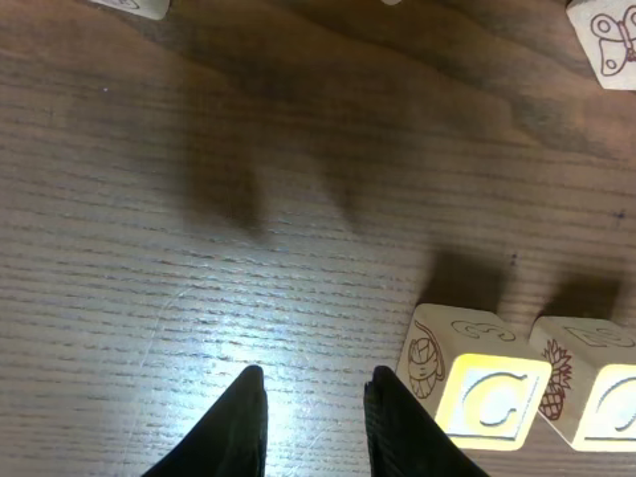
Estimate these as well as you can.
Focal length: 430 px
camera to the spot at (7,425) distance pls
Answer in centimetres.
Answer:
13.1
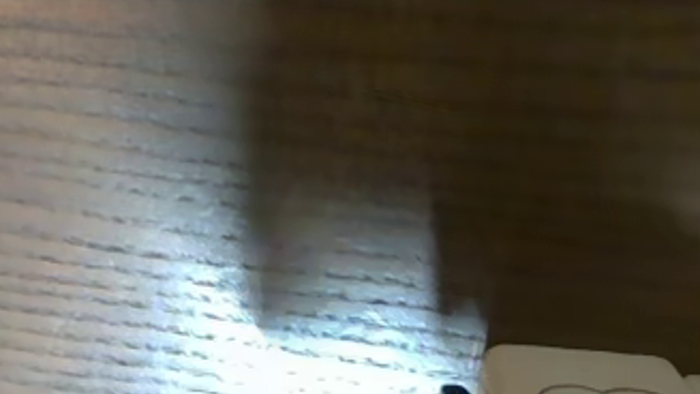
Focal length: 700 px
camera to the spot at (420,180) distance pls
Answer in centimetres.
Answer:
10.5
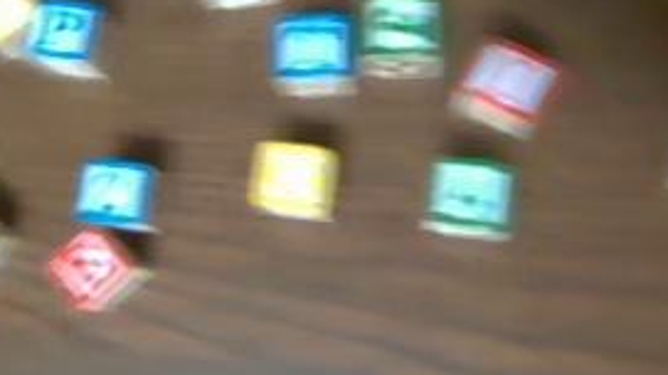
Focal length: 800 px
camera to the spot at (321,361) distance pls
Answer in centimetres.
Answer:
38.0
